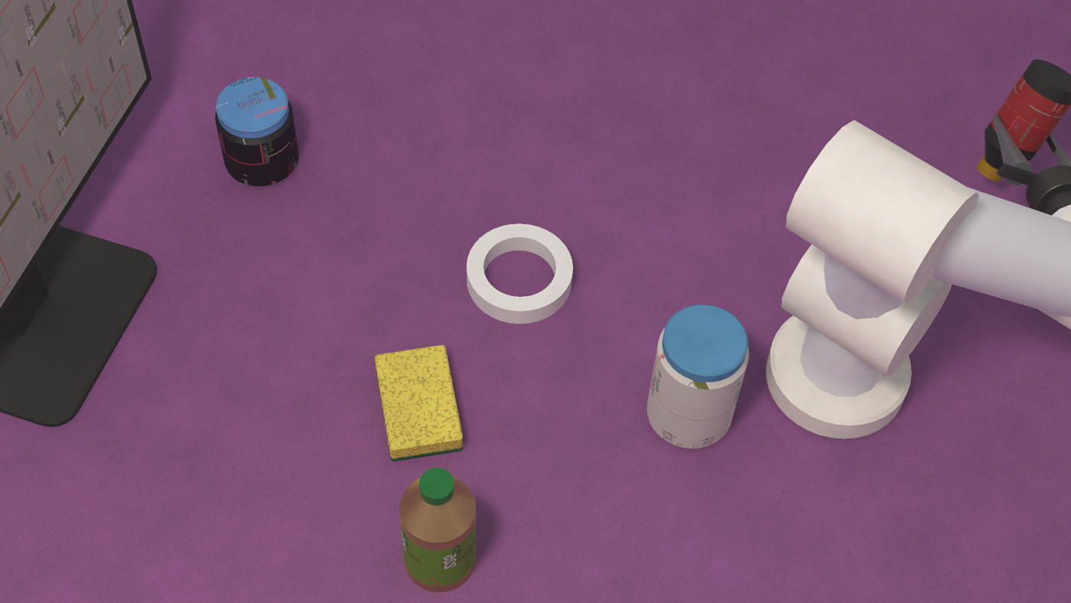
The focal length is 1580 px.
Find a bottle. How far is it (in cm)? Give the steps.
Position in the image: (438, 531)
Edges: (401, 529), (475, 529)
Span in pixels = 475 - 401 = 74 px
Real span ~ 6.5 cm
Distance from the camera = focal length * real span / span in pixels = 1580 * 6.5 / 74 = 138.8 cm
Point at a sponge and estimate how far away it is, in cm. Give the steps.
Position in the image: (418, 403)
Edges: (383, 408), (454, 397)
Span in pixels = sqrt((454 - 383)**2 + (408 - 397)**2) = 72 px
Real span ~ 7.1 cm
Distance from the camera = focal length * real span / span in pixels = 1580 * 7.1 / 72 = 155.8 cm
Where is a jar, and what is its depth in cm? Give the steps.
Position in the image: (697, 376)
Edges: (654, 365), (740, 387)
Span in pixels = sqrt((740 - 654)**2 + (387 - 365)**2) = 89 px
Real span ~ 8.2 cm
Distance from the camera = focal length * real span / span in pixels = 1580 * 8.2 / 89 = 145.6 cm
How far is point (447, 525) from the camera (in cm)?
137.2
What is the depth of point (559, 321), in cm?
163.9
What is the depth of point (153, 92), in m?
1.794
